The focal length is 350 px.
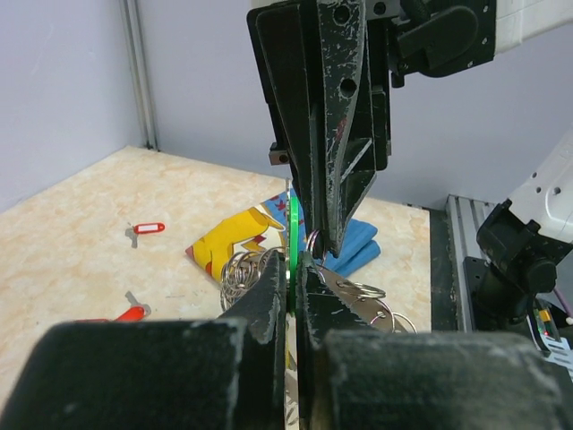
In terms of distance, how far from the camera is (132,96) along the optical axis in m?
0.819

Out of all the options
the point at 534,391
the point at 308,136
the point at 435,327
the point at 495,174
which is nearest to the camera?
the point at 534,391

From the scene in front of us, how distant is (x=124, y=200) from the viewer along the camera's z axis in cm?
64.6

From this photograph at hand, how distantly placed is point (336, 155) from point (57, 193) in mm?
665

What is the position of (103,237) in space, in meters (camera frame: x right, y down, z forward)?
(-0.299, 0.036, 0.553)

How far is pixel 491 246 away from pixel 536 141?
35.5cm

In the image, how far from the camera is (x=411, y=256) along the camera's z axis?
56.9cm

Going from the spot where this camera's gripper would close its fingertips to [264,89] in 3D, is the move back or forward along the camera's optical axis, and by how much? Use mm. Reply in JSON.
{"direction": "forward", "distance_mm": 37}

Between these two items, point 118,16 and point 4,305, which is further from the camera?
point 118,16

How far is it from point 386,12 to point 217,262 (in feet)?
1.282

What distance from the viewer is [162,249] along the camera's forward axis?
1.773 feet

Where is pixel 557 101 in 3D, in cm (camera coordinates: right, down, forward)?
(46.0, -19.6, 59.7)

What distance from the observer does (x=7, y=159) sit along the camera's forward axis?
22.95 inches

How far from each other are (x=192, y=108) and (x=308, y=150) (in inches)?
28.79

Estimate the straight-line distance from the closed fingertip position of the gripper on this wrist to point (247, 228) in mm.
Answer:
406

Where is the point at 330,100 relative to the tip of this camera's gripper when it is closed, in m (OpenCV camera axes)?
(0.018, -0.074, 0.017)

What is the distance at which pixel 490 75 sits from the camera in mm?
608

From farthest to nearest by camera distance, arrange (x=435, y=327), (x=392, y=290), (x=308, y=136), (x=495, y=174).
(x=495, y=174), (x=392, y=290), (x=435, y=327), (x=308, y=136)

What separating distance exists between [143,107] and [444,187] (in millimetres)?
717

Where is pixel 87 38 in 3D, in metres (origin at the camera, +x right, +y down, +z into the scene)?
(-0.395, -0.342, 0.670)

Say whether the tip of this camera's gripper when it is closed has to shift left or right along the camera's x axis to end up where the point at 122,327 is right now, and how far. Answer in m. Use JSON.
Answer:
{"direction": "left", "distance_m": 0.018}

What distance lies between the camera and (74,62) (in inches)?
25.86

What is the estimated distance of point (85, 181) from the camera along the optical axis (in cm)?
69.1

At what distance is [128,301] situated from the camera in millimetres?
452

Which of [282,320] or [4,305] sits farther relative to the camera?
[4,305]

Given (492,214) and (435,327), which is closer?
(492,214)

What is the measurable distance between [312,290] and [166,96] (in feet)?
2.769
